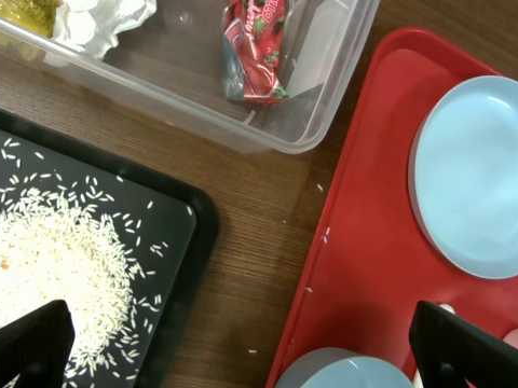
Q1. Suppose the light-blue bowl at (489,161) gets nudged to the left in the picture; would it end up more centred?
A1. yes

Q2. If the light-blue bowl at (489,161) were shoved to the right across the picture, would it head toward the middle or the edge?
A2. the edge

